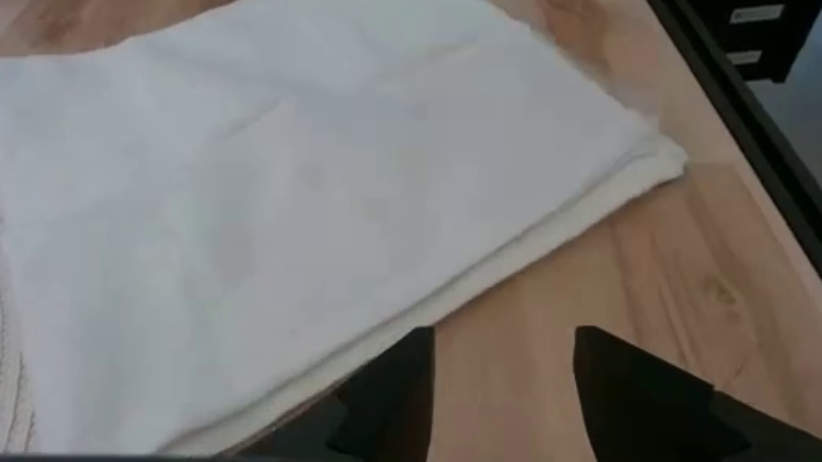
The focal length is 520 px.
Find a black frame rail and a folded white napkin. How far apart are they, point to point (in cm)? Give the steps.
Black frame rail: at (774, 159), depth ≈ 20.7 cm
Folded white napkin: at (292, 175), depth ≈ 21.3 cm
Gap across the image ≈ 19.4 cm
Depth gap = 21.3 - 20.7 = 0.6 cm
Distance = sqrt(gap across the image^2 + depth gap^2) = sqrt(19.4^2 + 0.6^2) = 19.4 cm
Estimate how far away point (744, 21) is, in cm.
46.8
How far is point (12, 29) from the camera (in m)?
0.31
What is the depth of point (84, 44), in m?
0.29
